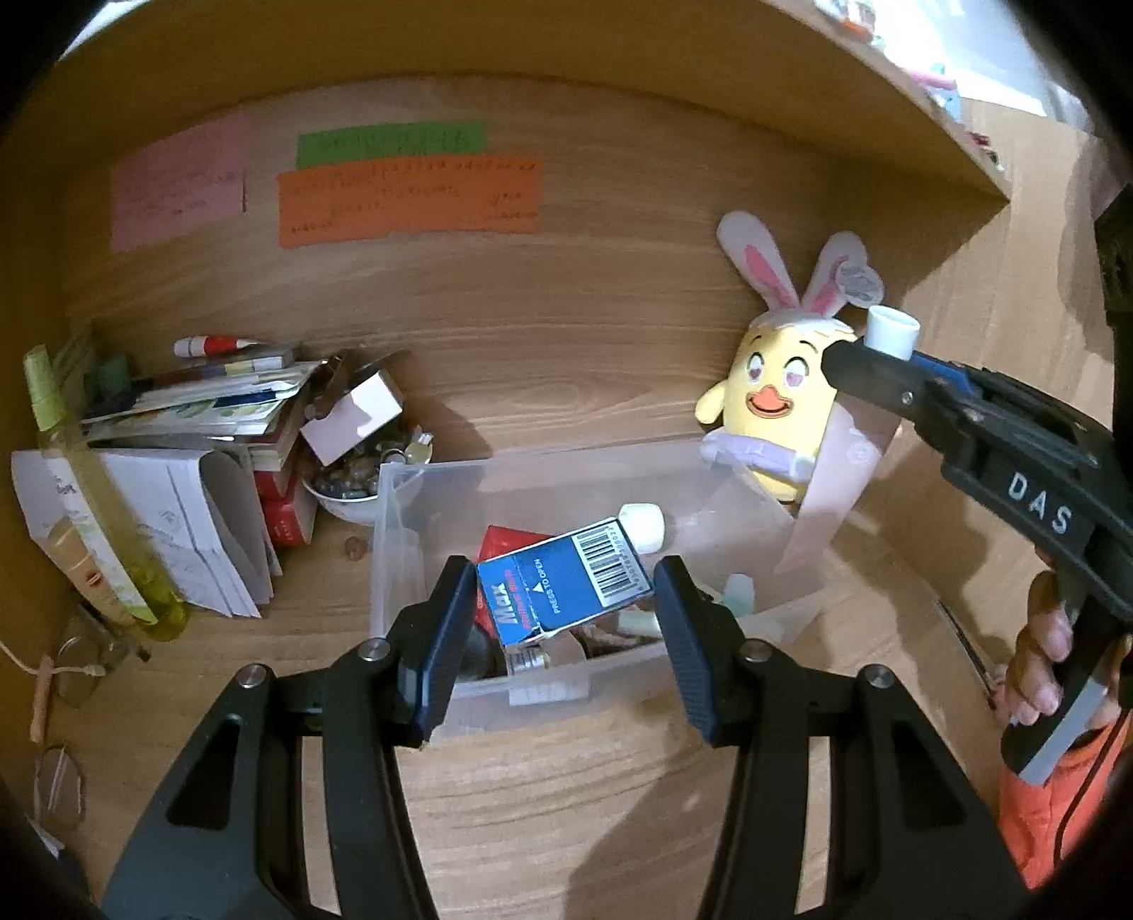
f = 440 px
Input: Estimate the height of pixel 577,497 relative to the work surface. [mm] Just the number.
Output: 37
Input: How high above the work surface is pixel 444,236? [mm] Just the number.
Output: 209
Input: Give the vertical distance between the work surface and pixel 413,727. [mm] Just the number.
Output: 168
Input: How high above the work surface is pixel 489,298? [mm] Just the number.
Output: 155
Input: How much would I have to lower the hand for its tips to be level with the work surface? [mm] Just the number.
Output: 142
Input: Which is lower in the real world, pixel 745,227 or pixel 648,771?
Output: pixel 648,771
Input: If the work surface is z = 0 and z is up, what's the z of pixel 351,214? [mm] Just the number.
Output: 233
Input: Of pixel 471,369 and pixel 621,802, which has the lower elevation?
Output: pixel 621,802
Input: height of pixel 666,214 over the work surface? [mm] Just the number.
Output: 238
